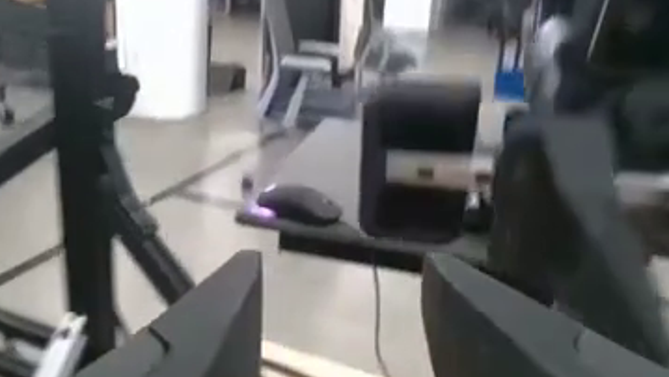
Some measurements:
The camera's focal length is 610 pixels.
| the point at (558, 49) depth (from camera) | 23.8 centimetres |
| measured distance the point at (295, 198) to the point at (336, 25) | 261.8 centimetres |
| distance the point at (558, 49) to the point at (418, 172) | 7.1 centimetres |
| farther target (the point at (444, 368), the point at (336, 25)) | the point at (336, 25) |
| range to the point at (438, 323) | 9.9 centimetres |
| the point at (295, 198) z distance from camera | 93.1 centimetres |
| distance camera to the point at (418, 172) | 25.0 centimetres |
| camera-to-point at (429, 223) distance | 24.8 centimetres |
